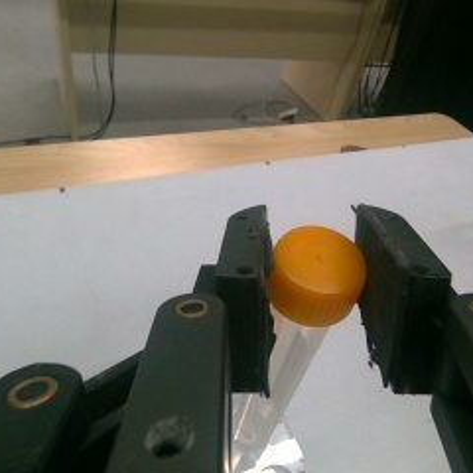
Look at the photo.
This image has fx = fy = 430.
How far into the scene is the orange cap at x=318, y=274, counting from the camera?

About 0.097 metres

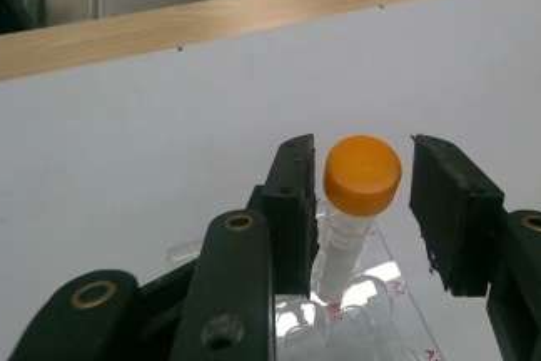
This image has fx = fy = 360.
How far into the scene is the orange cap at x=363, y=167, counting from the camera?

About 0.085 metres

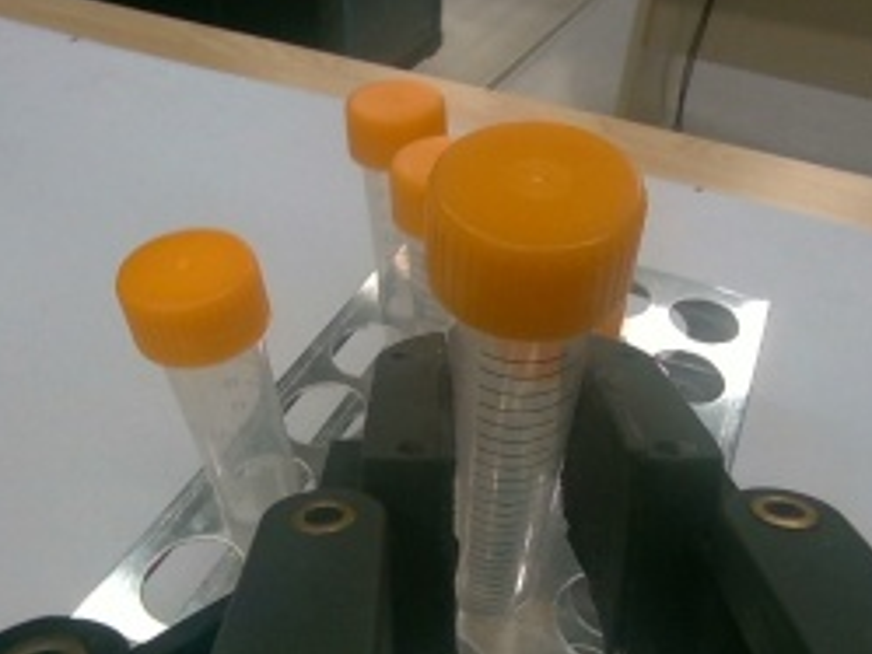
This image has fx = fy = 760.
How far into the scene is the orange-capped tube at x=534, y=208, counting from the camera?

About 0.060 metres

